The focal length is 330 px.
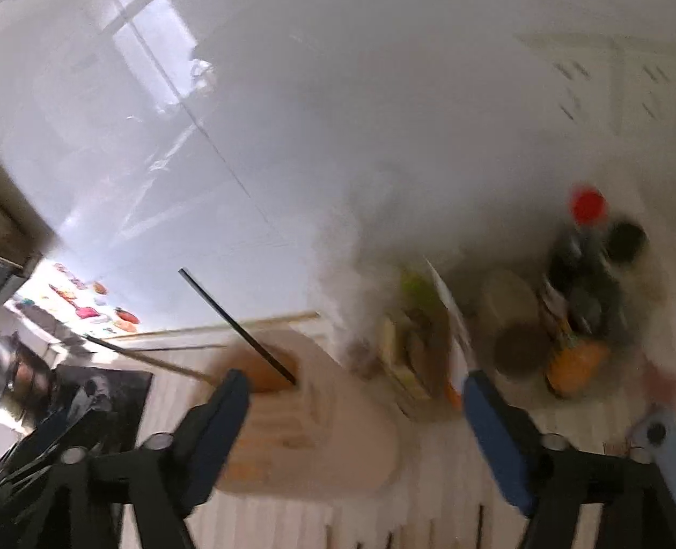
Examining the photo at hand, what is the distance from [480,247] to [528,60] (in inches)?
7.41

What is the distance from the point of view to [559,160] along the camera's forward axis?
0.21 meters

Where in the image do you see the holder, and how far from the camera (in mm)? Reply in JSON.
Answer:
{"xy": [336, 447], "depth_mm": 213}

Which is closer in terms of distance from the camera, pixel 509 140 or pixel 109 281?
pixel 509 140

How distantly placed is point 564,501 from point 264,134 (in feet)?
0.90

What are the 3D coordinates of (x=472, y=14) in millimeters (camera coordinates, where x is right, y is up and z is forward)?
(79, 162, 145)

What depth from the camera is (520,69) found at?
16.6 centimetres

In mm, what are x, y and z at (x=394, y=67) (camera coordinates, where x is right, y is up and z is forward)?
(35, 137, 187)

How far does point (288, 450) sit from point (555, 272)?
27.7 cm

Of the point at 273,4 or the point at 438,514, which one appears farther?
the point at 438,514

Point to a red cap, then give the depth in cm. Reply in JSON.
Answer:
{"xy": [588, 207], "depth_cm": 20.6}

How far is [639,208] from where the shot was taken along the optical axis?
21.5cm

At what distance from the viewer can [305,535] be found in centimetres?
32.0

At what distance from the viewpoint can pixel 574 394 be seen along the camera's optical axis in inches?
11.55

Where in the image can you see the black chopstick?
[239,329]

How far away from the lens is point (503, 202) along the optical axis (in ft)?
0.85

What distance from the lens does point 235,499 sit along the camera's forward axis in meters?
0.38

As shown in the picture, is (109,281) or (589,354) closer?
(589,354)

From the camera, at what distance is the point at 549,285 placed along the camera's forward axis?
10.89 inches

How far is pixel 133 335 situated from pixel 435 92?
0.72m
